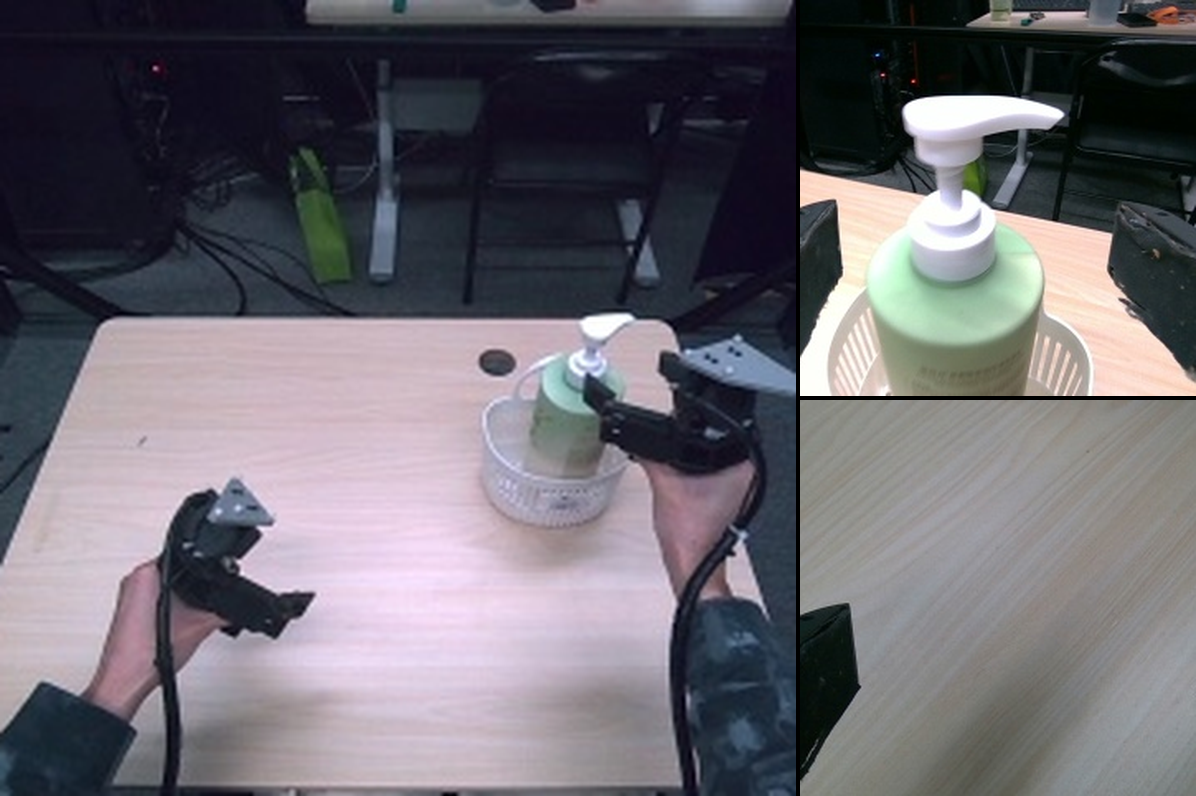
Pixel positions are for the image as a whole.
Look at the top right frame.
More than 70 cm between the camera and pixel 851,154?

yes

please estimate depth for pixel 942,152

approximately 11.7 cm

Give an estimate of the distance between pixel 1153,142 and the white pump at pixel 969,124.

approximately 117.4 cm

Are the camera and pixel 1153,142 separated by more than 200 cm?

no

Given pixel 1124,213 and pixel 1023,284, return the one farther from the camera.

pixel 1023,284

